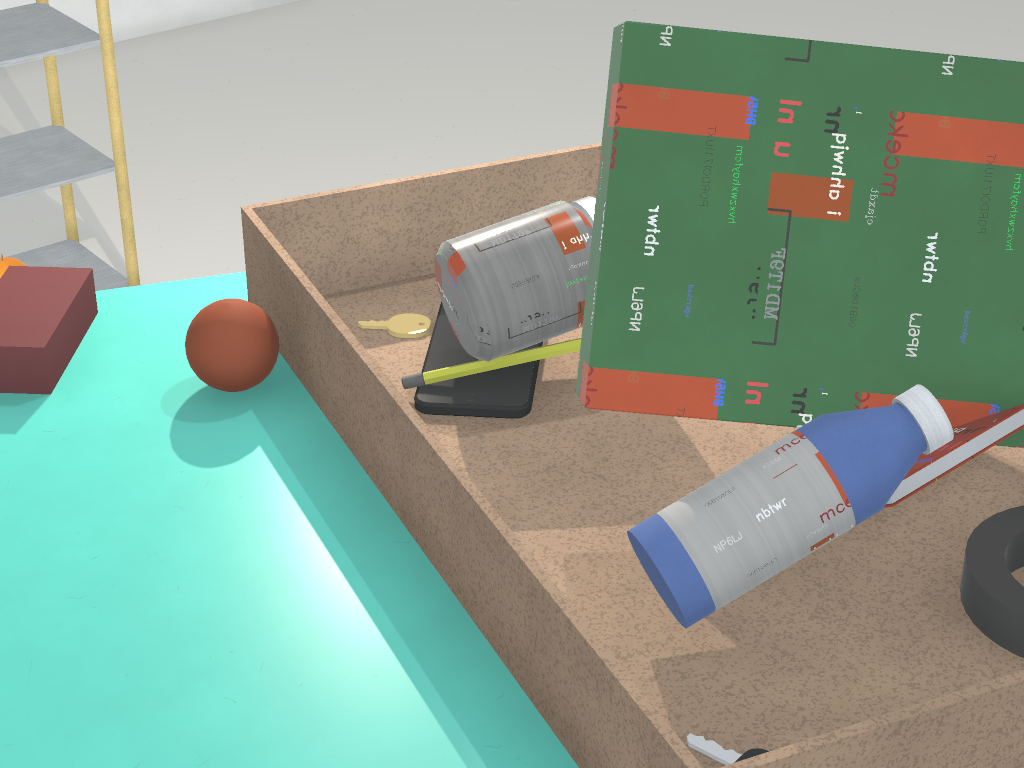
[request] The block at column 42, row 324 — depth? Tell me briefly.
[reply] Roughly 115.1 centimeters from the viewpoint.
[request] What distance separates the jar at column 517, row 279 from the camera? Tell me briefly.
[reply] About 109.2 centimeters.
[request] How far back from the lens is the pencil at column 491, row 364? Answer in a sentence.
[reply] Its depth is about 112.0 centimeters.
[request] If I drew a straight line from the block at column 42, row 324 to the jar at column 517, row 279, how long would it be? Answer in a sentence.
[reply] I'd say 30.0 centimeters.
